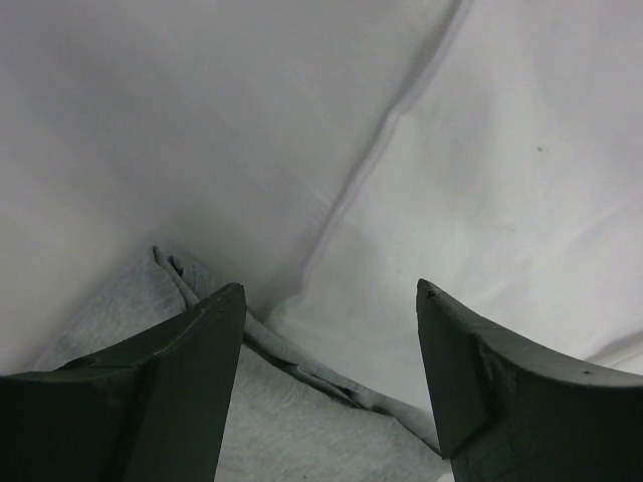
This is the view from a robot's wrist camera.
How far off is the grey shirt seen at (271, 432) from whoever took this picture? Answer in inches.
8.1 inches.
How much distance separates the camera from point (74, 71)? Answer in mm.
142 millimeters.
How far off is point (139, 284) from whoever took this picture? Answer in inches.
6.5 inches.
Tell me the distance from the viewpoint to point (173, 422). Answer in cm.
8.3 centimeters.
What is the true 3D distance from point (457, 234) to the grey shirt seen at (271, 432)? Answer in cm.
14.0 centimeters.
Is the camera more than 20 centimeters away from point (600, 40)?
Nope.
